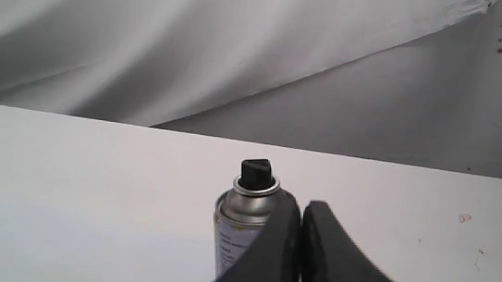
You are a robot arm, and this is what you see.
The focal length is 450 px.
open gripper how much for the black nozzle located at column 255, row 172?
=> 2.1cm
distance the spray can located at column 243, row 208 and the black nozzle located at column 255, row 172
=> 3.1cm
